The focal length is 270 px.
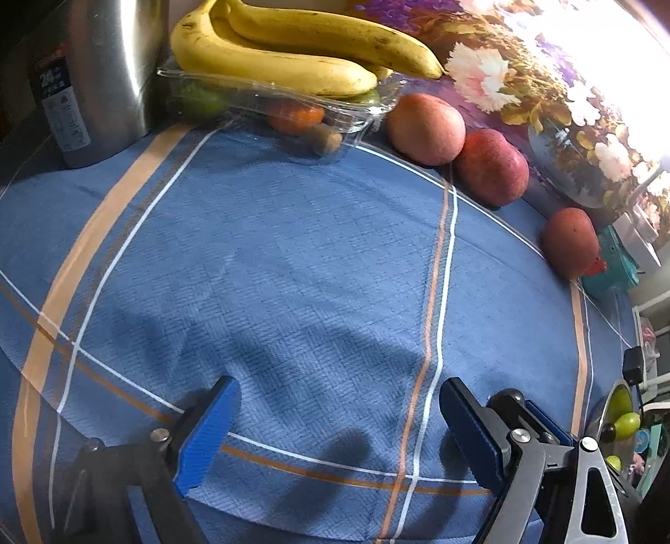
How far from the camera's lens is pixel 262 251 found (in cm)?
14.9

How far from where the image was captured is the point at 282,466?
0.103 meters

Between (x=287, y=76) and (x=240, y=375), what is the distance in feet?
0.592

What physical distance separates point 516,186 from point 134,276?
30.3cm

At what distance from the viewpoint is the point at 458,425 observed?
86mm

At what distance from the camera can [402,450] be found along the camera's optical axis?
12.1cm

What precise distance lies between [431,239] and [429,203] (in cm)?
3.6

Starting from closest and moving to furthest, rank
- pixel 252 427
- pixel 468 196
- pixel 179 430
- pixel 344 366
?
pixel 179 430 → pixel 252 427 → pixel 344 366 → pixel 468 196

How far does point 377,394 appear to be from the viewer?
0.436 ft

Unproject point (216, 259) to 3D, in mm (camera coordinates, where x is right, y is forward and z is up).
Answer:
(-65, 140, 8)

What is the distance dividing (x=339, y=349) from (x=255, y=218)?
0.298 feet

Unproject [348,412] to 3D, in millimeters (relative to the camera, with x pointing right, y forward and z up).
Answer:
(7, 124, -71)

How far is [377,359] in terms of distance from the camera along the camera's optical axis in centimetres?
13.9

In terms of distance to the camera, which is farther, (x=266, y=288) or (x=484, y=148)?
(x=484, y=148)

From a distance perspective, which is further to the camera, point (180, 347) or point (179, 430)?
point (180, 347)

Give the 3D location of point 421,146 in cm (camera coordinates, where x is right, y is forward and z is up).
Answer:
(7.2, 20.7, 10.9)

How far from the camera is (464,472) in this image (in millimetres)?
122

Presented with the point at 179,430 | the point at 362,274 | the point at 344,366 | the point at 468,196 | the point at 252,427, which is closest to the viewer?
the point at 179,430

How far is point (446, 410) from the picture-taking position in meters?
0.099

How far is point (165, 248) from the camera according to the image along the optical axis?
5.28 inches

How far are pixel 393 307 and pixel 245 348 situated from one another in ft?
0.285

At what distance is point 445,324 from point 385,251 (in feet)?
0.202
